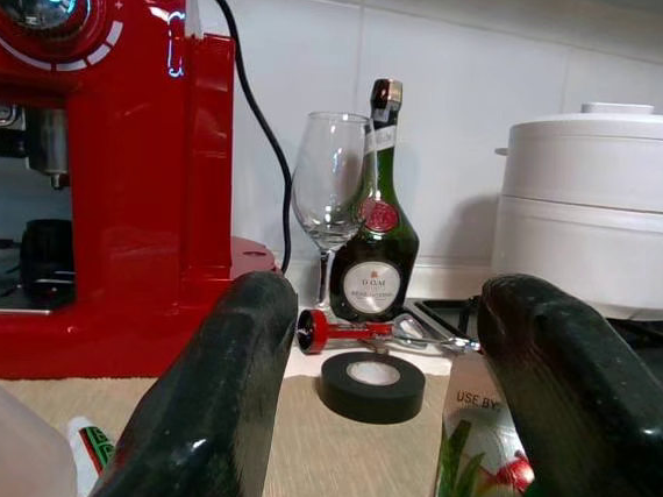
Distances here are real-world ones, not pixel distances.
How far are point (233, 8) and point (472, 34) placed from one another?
0.29 m

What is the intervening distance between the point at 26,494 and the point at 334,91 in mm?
490

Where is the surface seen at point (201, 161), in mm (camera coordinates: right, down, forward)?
(-92, -62, 337)

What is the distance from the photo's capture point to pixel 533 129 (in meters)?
0.44

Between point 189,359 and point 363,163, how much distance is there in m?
0.38

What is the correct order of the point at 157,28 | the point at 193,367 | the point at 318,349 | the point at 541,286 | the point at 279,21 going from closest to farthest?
the point at 193,367 → the point at 541,286 → the point at 157,28 → the point at 318,349 → the point at 279,21

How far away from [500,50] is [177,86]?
1.460 feet

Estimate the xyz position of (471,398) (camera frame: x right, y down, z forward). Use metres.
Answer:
(0.034, 0.037, 0.113)

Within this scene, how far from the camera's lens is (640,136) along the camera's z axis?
380mm

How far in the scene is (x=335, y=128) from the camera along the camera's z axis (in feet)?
1.35

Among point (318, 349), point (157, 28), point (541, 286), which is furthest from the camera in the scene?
point (318, 349)

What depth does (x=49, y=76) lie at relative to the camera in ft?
0.96

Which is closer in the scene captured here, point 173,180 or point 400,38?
point 173,180

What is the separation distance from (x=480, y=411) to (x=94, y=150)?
11.39 inches

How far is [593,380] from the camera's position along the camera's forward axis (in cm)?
6.0

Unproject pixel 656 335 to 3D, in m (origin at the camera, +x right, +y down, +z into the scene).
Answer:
(0.272, 0.073, 0.382)

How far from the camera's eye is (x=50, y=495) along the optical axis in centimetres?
13.3

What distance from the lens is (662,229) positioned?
38.5 centimetres

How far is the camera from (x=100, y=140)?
30.5cm

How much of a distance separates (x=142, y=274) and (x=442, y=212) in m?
0.39

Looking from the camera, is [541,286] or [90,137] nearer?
[541,286]

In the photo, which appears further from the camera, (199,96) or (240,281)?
(199,96)

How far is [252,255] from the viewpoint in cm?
42.9
